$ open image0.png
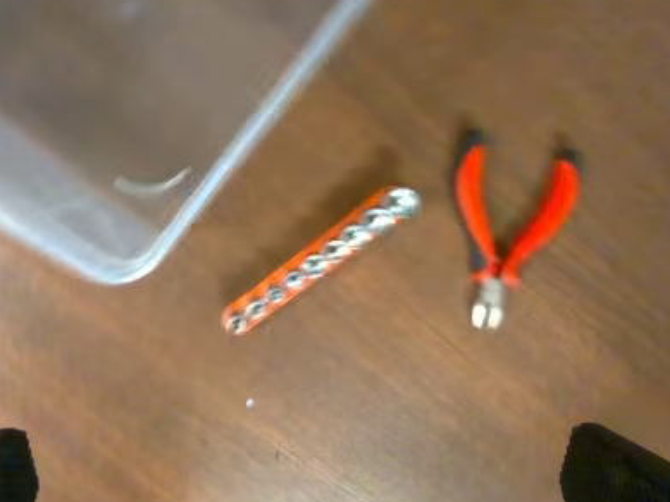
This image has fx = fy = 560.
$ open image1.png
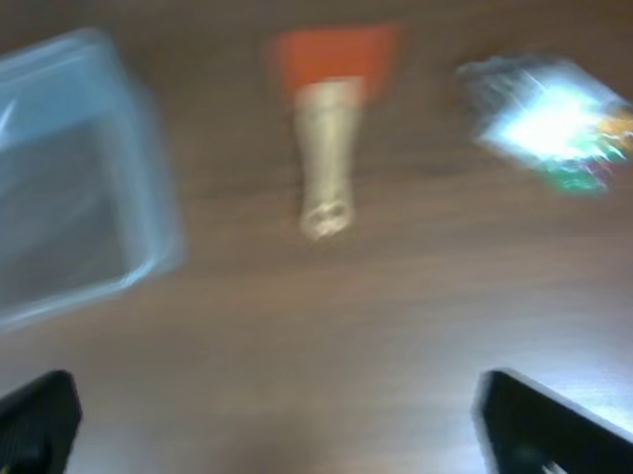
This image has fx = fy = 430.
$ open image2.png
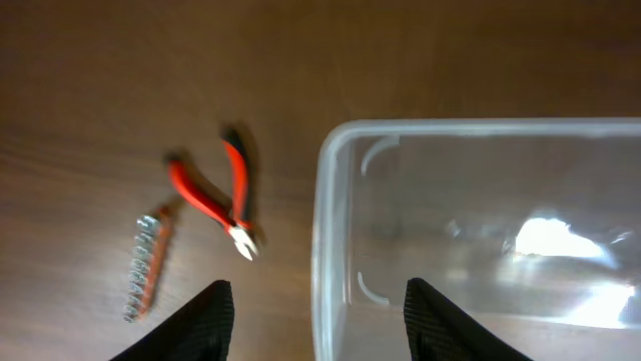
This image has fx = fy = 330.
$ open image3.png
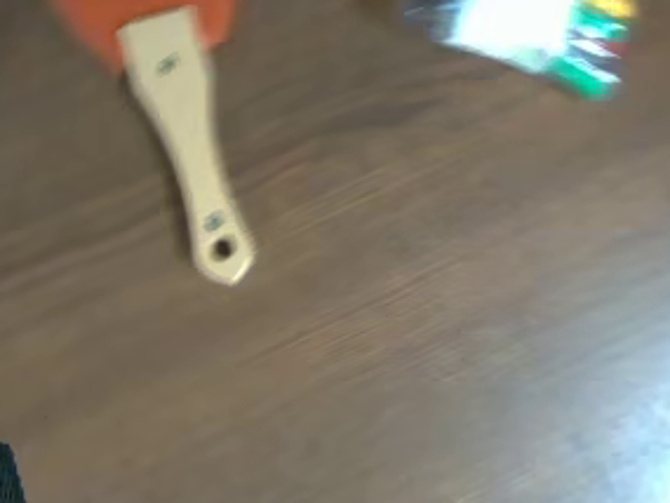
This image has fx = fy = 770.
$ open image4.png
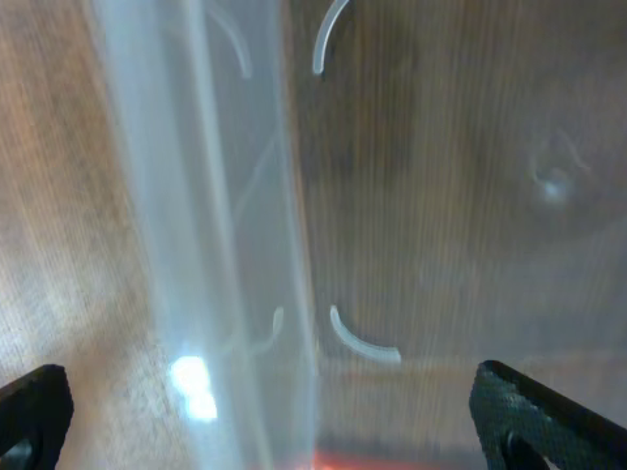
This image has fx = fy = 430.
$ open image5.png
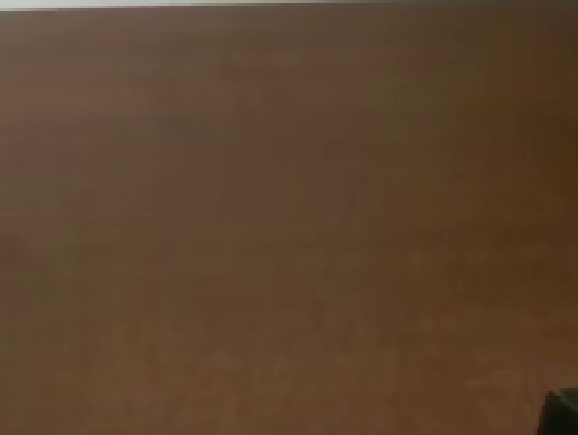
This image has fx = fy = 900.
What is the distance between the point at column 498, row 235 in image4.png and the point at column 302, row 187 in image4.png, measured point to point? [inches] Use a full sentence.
The distance from the point at column 498, row 235 in image4.png to the point at column 302, row 187 in image4.png is 2.9 in.
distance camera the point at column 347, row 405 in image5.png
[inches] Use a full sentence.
Measured from the camera, the point at column 347, row 405 in image5.png is 13.4 in away.
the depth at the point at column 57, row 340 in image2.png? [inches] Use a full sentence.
The point at column 57, row 340 in image2.png sits 13.9 in from the camera.
